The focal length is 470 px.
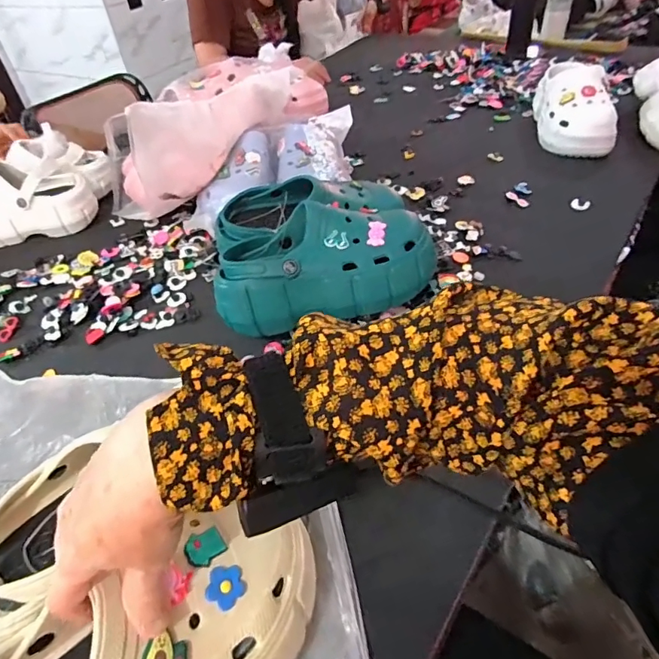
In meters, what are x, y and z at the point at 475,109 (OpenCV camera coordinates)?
(0.337, -0.511, 1.082)

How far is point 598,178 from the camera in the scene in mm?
788

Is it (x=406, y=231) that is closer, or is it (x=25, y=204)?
(x=406, y=231)

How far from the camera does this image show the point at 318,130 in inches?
30.72

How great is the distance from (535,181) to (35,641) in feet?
2.839

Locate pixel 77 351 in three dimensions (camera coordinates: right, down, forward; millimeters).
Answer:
(-320, 27, 586)

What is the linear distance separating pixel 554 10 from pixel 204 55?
1082 millimetres

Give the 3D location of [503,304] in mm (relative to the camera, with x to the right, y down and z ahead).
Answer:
(97, -14, 266)

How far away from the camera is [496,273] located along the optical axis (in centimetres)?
64.1

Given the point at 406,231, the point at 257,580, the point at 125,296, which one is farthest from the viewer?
the point at 125,296

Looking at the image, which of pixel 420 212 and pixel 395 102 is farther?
pixel 395 102

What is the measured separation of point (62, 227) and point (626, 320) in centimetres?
83.8

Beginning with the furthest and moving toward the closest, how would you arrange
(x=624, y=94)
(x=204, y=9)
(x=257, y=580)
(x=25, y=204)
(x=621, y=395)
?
(x=204, y=9) → (x=624, y=94) → (x=25, y=204) → (x=257, y=580) → (x=621, y=395)

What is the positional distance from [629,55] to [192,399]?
1.518 metres

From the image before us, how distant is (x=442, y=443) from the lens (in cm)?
25.2

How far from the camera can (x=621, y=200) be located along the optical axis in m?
0.738

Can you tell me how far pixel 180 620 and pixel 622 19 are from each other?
7.207 feet

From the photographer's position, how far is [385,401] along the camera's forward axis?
0.222 m

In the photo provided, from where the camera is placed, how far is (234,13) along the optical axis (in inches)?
56.60

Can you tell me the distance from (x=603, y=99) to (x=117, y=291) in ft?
2.899

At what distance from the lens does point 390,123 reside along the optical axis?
103.3 centimetres

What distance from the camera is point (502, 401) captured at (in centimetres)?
23.2
